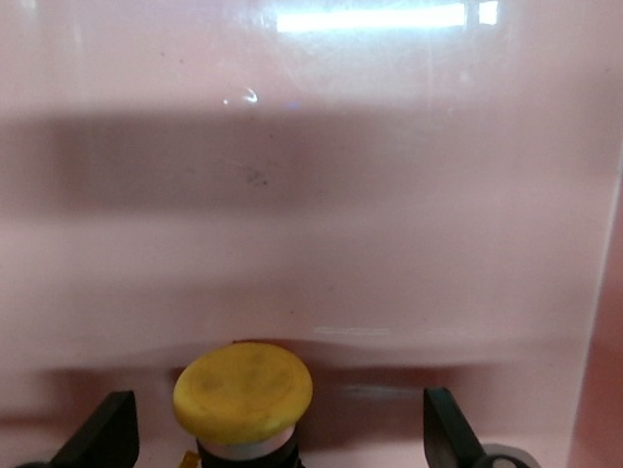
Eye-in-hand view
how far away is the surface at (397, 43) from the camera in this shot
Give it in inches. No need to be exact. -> 5 inches
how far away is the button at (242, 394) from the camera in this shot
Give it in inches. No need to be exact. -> 6 inches
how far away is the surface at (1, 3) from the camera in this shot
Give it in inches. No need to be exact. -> 5 inches
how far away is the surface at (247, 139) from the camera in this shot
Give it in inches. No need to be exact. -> 5 inches
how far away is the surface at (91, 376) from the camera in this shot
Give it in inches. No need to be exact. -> 7 inches
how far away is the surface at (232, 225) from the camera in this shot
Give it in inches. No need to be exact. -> 6 inches
